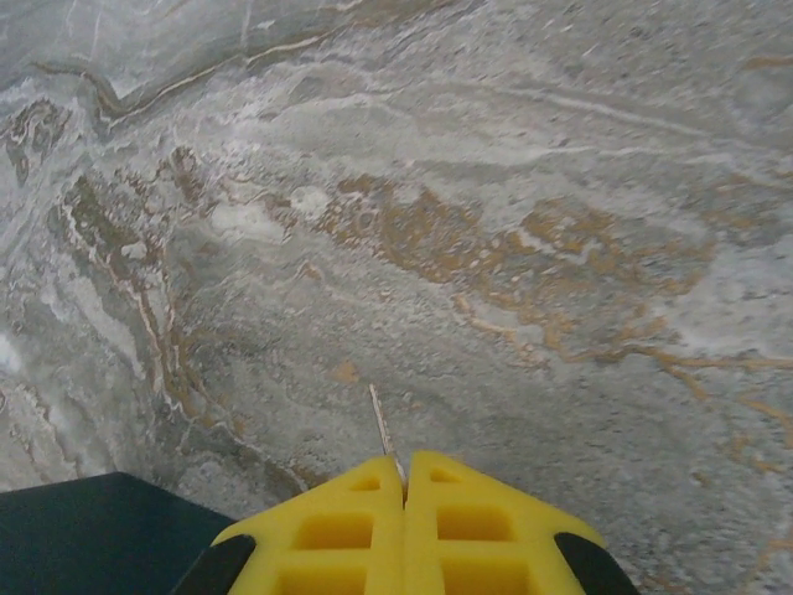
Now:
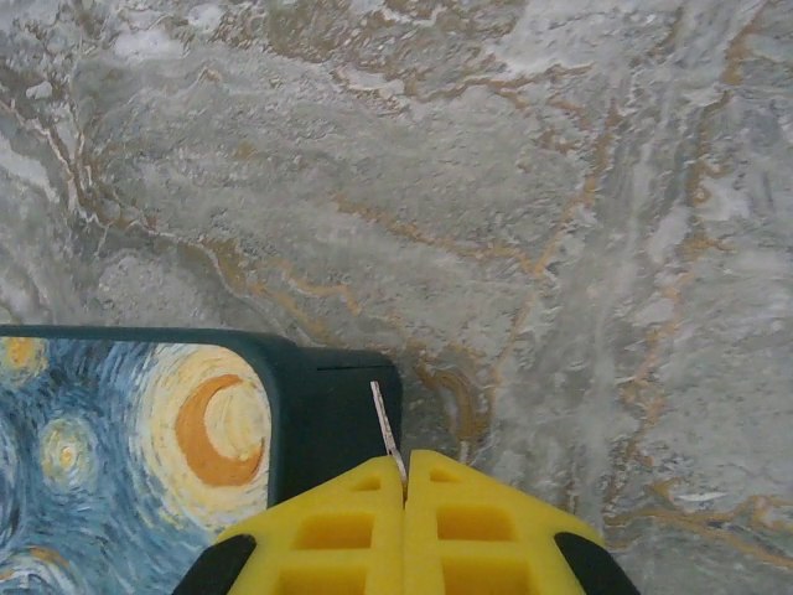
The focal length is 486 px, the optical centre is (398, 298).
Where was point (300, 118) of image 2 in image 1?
[413, 346]
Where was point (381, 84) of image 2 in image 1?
[514, 326]
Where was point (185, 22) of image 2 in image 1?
[287, 204]
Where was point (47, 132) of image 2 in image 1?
[138, 297]
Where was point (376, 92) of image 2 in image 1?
[507, 335]
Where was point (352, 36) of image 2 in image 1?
[480, 258]
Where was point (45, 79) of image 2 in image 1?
[140, 239]
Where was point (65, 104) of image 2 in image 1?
[157, 271]
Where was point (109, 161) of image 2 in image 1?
[198, 346]
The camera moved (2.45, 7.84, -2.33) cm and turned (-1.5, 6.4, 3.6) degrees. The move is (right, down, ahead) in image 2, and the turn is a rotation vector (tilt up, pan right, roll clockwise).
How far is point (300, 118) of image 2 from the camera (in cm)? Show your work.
Same point in image 1: (413, 346)
Lens distortion: small
Without the rotation = (413, 346) rotated by (1.5, -6.4, -3.6) degrees = (361, 334)
Disparity in y = 334 - 118 = 216 px
Pixels from centre = 334 - 298 = 36 px
Depth = (focal length * move down - pixels from centre * move ahead) / disparity = (486 * 7.84 - 36 * (-2.33)) / 216 = (3810.24 - (-83.88)) / 216 = 3894.12 / 216 = 18.0 cm
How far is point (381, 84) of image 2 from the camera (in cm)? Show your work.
Same point in image 1: (514, 326)
Lens distortion: small
Without the rotation = (514, 326) rotated by (1.5, -6.4, -3.6) degrees = (459, 307)
Disparity in y = 307 - 84 = 223 px
Pixels from centre = 307 - 298 = 9 px
Depth = (focal length * move down - pixels from centre * move ahead) / disparity = (486 * 7.84 - 9 * (-2.33)) / 223 = (3810.24 - (-20.97)) / 223 = 3831.21 / 223 = 17.2 cm
